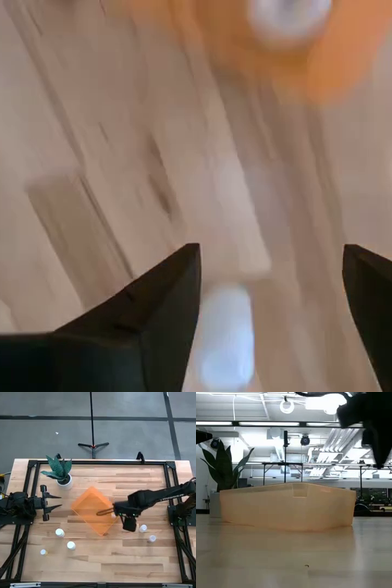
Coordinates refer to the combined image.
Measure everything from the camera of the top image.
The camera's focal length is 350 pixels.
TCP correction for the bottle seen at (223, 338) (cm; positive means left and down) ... (2, 12)
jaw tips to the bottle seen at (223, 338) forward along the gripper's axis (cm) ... 10
